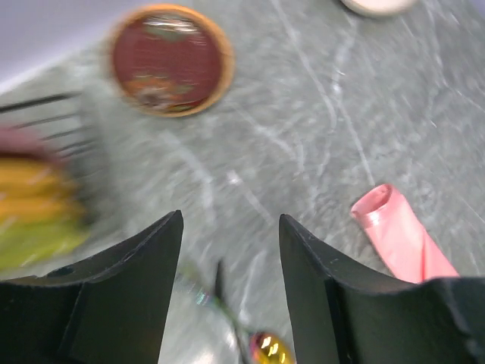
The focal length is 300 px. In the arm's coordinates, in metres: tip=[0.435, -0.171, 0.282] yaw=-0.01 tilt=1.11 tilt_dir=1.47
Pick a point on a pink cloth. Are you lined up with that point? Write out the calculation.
Pink cloth: at (403, 243)
Going straight down, the gripper lands at: (204, 239)
Gap right in the image ≈ 0.289 m
Gap up in the image ≈ -0.002 m
Image right, in the arm's axes = (cos(yaw), sin(yaw)) = (cos(-0.01), sin(-0.01)) = (1.000, -0.010)
Image up, in the arm's axes = (-sin(yaw), cos(yaw)) = (0.010, 1.000)
Move = gap right × image right + gap up × image up = 0.289 × (1.000, -0.010) + (-0.002) × (0.010, 1.000) = (0.289, -0.005) m
New position = tip + move = (0.435, -0.171) + (0.289, -0.005) = (0.724, -0.176) m
Length of the move = √(0.289² + (-0.005)²) = 0.289 m
Lined up (within 0.02 m)? 0.289 ≥ 0.02, so no
